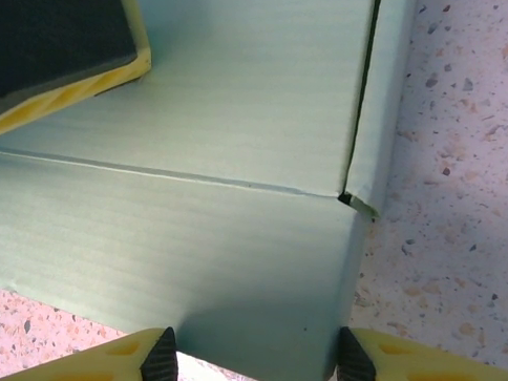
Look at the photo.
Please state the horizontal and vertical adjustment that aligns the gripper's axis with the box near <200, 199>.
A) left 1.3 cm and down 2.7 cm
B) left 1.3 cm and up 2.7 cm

B

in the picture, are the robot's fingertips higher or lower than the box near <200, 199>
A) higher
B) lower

B

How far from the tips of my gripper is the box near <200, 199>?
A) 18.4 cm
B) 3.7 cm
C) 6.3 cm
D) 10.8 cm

B

